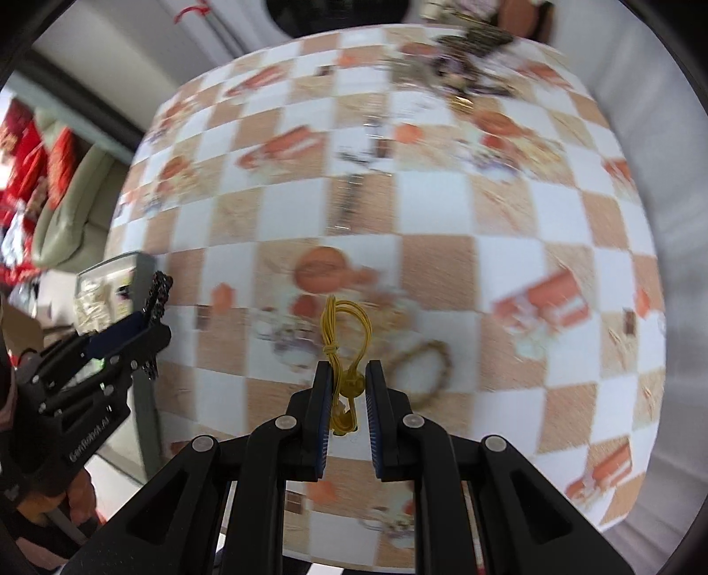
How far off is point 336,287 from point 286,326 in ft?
0.180

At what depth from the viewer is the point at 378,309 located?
215mm

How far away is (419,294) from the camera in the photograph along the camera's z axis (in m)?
0.209

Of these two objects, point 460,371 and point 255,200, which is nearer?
point 460,371

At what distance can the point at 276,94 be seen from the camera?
287 mm

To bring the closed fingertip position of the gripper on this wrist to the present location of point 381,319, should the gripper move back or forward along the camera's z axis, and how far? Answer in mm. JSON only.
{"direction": "forward", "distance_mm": 84}

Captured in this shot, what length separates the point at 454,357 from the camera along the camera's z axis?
19.5 centimetres

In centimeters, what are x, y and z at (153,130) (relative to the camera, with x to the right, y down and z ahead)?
(-39.8, -35.1, 36.8)

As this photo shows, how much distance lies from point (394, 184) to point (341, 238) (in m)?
0.070

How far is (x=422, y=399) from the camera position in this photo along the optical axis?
0.196 meters

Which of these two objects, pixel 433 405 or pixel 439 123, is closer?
pixel 433 405

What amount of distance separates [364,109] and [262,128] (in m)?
0.130

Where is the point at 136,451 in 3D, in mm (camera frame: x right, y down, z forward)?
(-302, 216, 257)

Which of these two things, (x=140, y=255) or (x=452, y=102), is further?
(x=140, y=255)

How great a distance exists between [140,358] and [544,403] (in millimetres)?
302

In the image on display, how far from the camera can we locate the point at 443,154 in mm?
220

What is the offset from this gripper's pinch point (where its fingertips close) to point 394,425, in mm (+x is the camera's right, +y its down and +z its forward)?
(13, 0, -57)

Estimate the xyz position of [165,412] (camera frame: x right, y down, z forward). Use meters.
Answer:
(-0.219, 0.135, 0.255)

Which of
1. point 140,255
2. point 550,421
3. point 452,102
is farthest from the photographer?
point 140,255

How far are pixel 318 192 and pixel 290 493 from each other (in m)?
0.290

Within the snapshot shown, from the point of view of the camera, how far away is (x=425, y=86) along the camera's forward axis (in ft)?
0.770

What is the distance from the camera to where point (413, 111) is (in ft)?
0.771

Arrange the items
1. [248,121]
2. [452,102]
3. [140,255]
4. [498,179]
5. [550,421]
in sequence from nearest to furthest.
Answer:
[550,421] → [498,179] → [452,102] → [140,255] → [248,121]

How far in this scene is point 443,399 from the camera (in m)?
0.192

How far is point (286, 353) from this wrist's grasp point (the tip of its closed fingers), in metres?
0.112

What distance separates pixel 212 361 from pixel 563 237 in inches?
14.09

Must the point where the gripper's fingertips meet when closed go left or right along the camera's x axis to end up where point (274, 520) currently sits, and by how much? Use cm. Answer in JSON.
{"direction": "left", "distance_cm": 1.6}
